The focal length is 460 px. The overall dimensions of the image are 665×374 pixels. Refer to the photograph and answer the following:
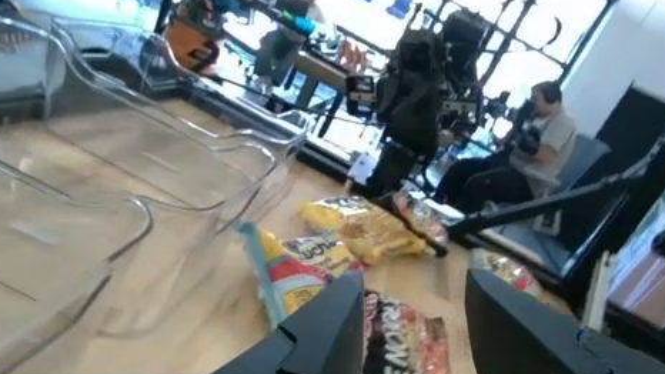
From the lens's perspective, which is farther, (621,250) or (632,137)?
(632,137)

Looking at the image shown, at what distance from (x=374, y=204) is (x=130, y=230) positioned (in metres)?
0.34

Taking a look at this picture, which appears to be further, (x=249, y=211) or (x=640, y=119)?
(x=640, y=119)

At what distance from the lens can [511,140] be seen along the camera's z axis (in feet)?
8.39

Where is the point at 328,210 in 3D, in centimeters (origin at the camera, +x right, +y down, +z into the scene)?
(-0.3, 2.8, 54.2)

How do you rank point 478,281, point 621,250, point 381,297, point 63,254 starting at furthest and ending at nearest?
point 621,250 > point 381,297 > point 63,254 > point 478,281

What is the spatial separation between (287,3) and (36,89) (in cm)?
312.0

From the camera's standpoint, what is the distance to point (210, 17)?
3.07m

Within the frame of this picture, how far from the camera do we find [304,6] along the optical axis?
3335 millimetres

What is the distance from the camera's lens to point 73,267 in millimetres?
322

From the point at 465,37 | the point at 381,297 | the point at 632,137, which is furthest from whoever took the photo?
the point at 632,137

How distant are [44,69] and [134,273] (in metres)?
0.28

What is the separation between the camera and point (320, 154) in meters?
0.79

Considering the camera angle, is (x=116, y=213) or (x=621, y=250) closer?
(x=116, y=213)

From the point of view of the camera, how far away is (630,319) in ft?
2.67

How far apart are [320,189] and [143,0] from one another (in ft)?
11.94

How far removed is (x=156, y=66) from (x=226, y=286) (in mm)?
449

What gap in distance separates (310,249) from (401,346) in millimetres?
123

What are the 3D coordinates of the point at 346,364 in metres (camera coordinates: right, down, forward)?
(0.002, 0.031, 0.079)

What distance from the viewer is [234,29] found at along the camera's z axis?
3.55 m

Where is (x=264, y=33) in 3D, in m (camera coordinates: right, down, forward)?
(-0.483, -1.113, 3.466)

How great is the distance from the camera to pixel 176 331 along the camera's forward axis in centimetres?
31.1

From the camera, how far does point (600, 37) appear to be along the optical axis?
11.360ft
